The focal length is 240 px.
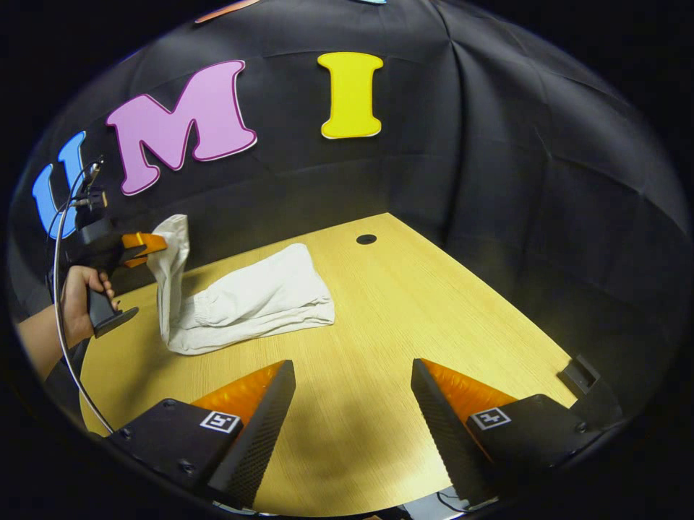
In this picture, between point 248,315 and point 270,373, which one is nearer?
point 270,373

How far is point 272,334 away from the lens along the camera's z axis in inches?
15.18

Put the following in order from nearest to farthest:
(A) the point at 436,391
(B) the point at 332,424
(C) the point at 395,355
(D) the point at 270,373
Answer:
(A) the point at 436,391, (D) the point at 270,373, (B) the point at 332,424, (C) the point at 395,355

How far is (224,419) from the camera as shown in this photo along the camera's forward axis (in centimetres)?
6.1

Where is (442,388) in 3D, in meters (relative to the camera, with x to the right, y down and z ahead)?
(0.050, 0.076, 0.097)

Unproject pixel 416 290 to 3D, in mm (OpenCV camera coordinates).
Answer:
(133, 67, 428)

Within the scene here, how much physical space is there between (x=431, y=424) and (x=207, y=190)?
651 millimetres

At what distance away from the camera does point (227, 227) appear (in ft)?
1.95

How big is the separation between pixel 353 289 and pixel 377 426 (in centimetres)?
29.8

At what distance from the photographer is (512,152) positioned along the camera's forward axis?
1.566ft

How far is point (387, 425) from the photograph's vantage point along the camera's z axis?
0.697ft

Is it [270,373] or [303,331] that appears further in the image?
[303,331]

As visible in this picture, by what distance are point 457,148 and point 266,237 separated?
0.70 m

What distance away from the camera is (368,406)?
241 mm

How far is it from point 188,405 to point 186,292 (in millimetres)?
624

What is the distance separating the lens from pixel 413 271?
481mm

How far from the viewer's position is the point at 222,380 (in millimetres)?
298

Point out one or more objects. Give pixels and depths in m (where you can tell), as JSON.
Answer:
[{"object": "wooden table", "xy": [402, 318], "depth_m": 0.373}, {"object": "cable", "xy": [55, 283]}, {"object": "dark clamp", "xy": [579, 375]}]
